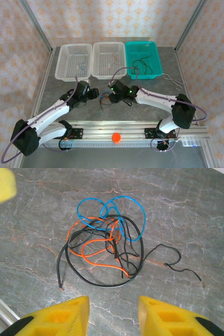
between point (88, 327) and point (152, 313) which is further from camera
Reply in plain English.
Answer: It's point (88, 327).
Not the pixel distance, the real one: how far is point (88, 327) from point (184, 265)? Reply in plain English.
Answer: 15.6 centimeters or so.
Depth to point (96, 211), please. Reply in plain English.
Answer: 20.5 centimeters.
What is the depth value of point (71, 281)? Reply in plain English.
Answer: I'd estimate 20.0 centimeters.
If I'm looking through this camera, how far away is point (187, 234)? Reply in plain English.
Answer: Somewhere near 18.4 centimeters.
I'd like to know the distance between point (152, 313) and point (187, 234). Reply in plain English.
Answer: It comes to 15.2 centimeters.
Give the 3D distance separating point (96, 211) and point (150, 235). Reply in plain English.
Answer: 8.7 centimeters or so.
